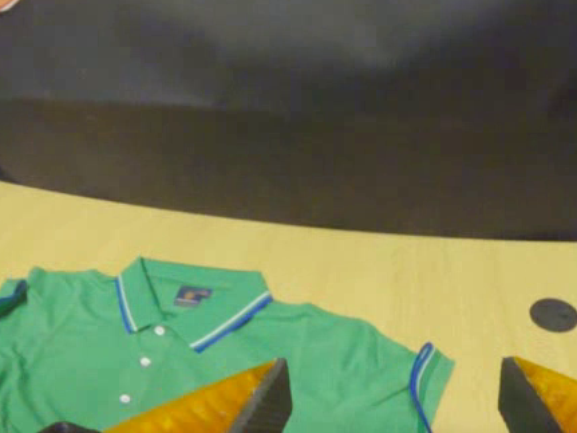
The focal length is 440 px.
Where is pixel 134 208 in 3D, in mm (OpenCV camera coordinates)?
(-235, -9, 619)

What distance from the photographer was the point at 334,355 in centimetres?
37.6

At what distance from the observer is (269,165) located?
0.51 metres

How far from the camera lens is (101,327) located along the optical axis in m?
0.41

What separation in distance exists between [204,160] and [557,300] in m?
0.46

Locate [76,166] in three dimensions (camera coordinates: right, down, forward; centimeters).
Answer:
(-33.5, -7.5, 60.6)

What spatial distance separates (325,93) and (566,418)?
40.7 cm

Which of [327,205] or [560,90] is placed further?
[327,205]

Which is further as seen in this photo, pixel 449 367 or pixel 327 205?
pixel 327 205

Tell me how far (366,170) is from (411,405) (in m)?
0.29

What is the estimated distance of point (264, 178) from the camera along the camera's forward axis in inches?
20.77

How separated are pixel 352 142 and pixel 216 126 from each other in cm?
16.5

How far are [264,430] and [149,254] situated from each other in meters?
0.44

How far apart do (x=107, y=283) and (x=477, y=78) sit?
481 millimetres

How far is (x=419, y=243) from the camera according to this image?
510 millimetres

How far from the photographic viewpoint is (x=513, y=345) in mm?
348

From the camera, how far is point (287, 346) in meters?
0.39

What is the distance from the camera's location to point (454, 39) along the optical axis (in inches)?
13.91

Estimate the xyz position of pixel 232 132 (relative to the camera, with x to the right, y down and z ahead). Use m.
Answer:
(-0.069, -0.110, 0.494)

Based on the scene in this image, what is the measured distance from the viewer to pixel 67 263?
51.3 cm
